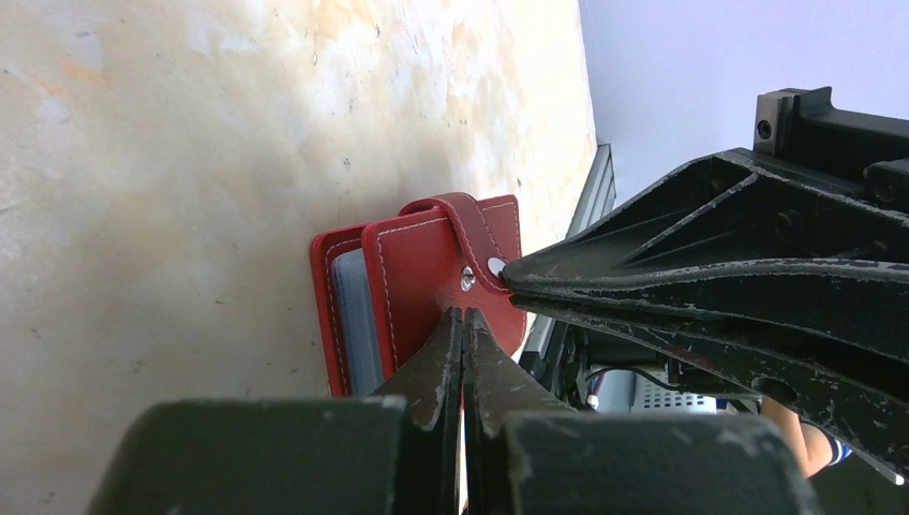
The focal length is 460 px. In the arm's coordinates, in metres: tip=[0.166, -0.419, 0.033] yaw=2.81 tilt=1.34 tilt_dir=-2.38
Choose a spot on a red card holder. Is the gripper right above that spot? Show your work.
Red card holder: at (449, 231)
Going straight down, the gripper lands at: (462, 317)
Offset right in the image ≈ -0.005 m
Offset up in the image ≈ 0.028 m
Image right, in the arm's axes = (cos(yaw), sin(yaw)) = (cos(2.81), sin(2.81)) = (-0.946, 0.326)
Image up, in the arm's axes = (-sin(yaw), cos(yaw)) = (-0.326, -0.946)
Move = offset right × image right + offset up × image up = -0.005 × (-0.946, 0.326) + 0.028 × (-0.326, -0.946) = (-0.004, -0.028) m
New position = tip + move = (0.166, -0.419) + (-0.004, -0.028) = (0.162, -0.447) m
Length of the move = √((-0.004)² + (-0.028)²) = 0.028 m
Lined up (within 0.02 m)? 0.028 ≥ 0.02, so no
